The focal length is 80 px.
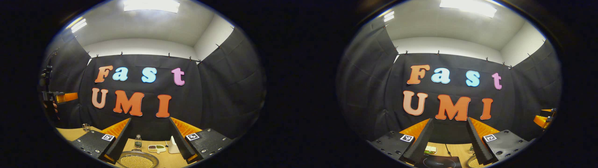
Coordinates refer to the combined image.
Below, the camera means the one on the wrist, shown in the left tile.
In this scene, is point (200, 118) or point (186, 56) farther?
point (186, 56)

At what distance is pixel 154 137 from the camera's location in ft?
2.403

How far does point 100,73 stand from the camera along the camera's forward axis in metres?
0.883

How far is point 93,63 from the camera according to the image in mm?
874

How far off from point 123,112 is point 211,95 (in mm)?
1126

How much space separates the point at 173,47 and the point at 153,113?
1.541m

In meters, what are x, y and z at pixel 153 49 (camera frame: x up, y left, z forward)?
(0.951, -0.115, 1.311)

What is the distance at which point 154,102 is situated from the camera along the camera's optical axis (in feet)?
2.782

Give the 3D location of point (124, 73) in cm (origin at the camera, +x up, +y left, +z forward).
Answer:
(25.6, 29.3, 94.4)

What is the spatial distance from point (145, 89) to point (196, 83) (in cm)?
70.5

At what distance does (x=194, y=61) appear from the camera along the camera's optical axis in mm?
1005

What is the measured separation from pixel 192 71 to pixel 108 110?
1.286 metres

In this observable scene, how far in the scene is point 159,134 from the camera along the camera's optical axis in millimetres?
740

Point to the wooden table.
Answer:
(70, 133)

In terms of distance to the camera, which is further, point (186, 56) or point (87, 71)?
point (186, 56)

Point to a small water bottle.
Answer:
(138, 142)

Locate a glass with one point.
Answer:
(86, 127)

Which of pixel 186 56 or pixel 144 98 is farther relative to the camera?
pixel 186 56

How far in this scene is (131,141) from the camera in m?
0.626

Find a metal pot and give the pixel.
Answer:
(137, 161)

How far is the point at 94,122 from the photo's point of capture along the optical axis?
2.374 feet
